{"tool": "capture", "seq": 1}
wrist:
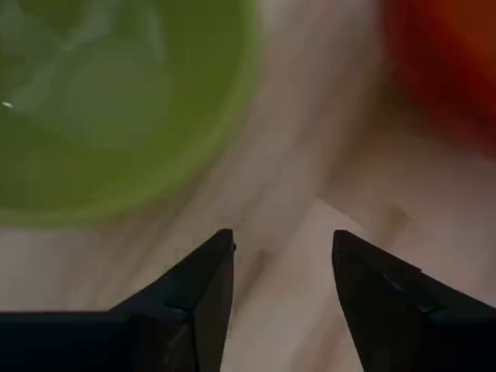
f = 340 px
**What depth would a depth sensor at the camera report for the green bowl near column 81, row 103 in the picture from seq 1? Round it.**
23 cm

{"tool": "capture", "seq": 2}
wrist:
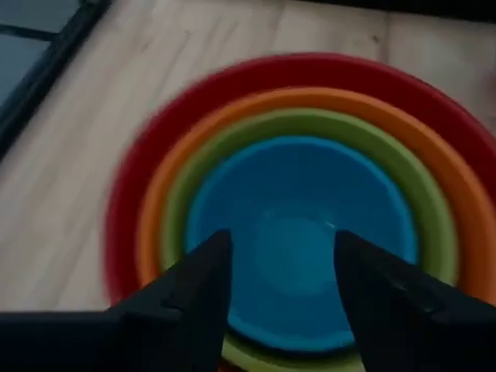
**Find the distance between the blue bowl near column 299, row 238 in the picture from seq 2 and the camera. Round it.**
27 cm

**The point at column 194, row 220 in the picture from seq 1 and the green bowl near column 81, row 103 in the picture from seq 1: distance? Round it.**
11 cm

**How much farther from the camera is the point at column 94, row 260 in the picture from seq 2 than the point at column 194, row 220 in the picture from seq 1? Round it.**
8 cm

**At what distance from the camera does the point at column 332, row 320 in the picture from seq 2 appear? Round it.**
23 cm

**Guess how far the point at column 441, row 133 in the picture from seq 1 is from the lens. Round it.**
25 cm

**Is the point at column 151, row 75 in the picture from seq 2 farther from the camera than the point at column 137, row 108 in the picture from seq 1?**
yes

